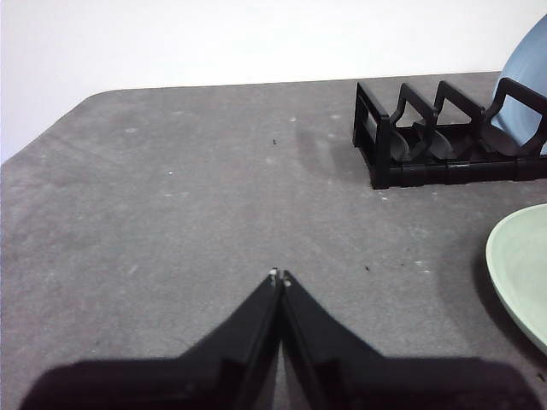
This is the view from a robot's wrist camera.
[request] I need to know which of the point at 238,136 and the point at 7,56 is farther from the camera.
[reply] The point at 7,56
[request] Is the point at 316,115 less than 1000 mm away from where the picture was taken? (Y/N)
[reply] Y
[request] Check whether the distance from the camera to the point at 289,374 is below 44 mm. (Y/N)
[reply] N
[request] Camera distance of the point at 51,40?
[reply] Around 701 mm
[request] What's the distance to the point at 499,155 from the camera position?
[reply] Around 422 mm
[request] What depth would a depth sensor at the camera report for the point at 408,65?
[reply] Around 745 mm
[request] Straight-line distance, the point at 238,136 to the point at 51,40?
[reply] Around 440 mm
